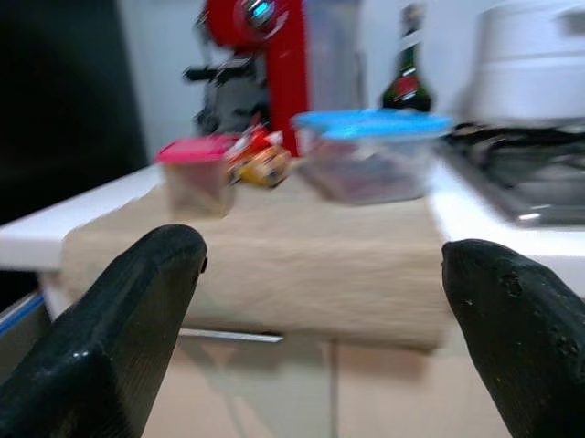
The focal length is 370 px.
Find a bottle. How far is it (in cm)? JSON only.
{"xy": [407, 91], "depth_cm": 67.0}
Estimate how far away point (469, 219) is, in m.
0.318
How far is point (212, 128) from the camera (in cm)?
69.5
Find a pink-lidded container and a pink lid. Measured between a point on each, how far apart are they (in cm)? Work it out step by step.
Pink-lidded container: at (199, 189), depth ≈ 35.1 cm
Pink lid: at (167, 154), depth ≈ 33.4 cm
Gap across the image ≈ 3.9 cm
Depth gap = 35.1 − 33.4 = 1.7 cm
Straight-line distance = √(gap across the image² + depth gap²) = √(3.9² + 1.7²) = 4.3 cm
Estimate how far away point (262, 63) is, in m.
0.650
